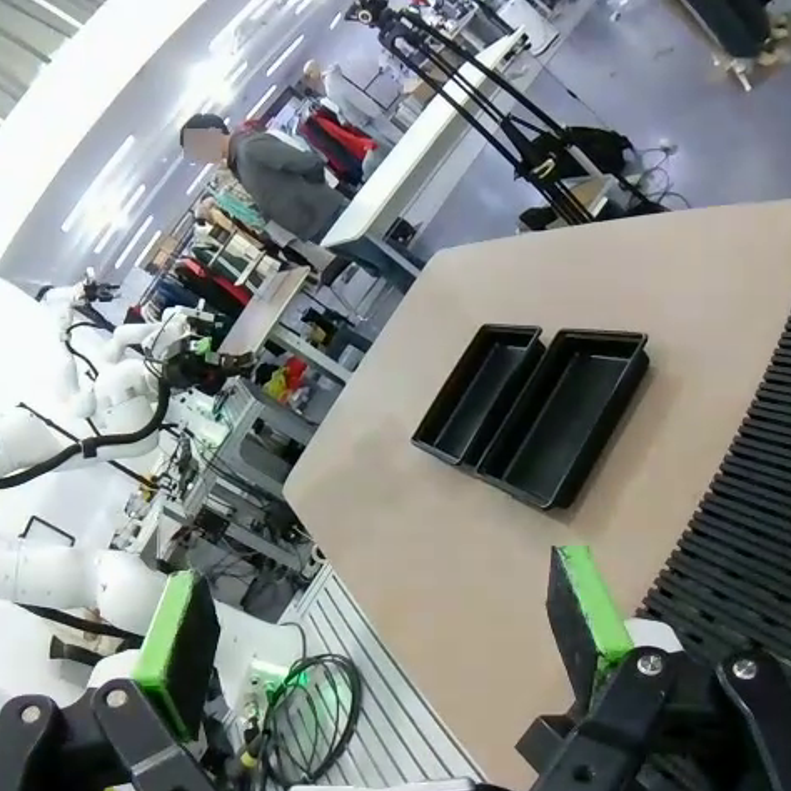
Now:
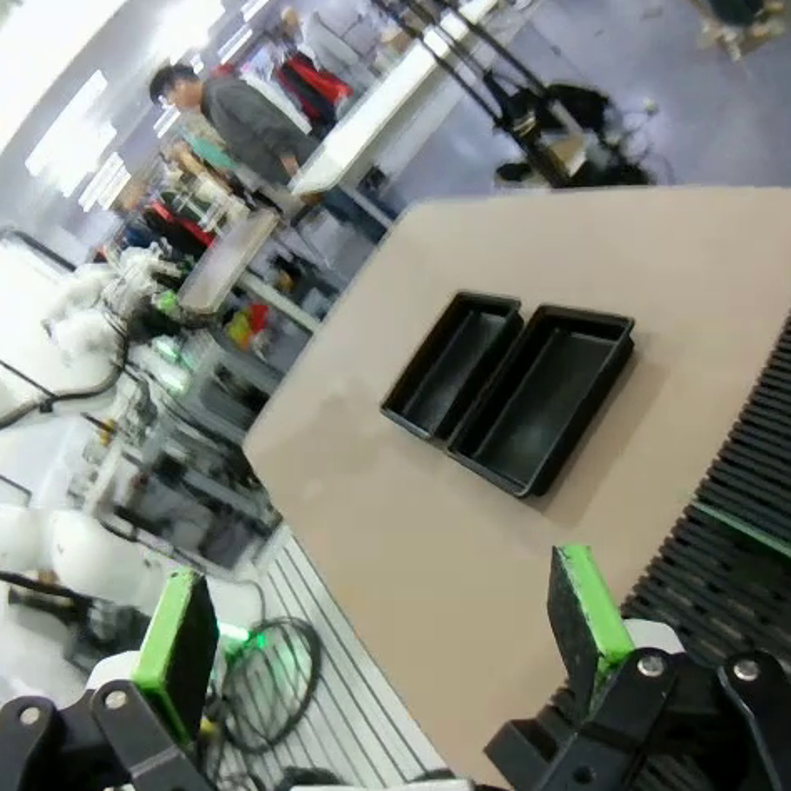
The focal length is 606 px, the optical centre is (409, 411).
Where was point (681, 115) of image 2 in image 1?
[698, 152]
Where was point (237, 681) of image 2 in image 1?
[279, 718]
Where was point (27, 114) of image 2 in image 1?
[59, 174]
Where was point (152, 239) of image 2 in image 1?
[186, 298]
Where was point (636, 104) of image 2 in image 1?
[654, 143]
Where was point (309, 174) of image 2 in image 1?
[337, 226]
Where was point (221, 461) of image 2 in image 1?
[262, 515]
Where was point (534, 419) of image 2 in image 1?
[558, 437]
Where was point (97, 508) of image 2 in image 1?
[137, 558]
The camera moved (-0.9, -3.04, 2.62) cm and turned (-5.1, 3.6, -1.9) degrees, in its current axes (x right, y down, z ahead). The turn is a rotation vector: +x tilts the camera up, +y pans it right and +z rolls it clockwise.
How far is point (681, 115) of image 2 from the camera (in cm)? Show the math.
Match in image 1: (698, 152)
Lens distortion: too large to triangulate
Depth by eye ≈ 214.7 cm
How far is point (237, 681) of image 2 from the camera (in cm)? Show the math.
Match in image 1: (279, 718)
Lens distortion: too large to triangulate
Depth by eye ≈ 96.6 cm
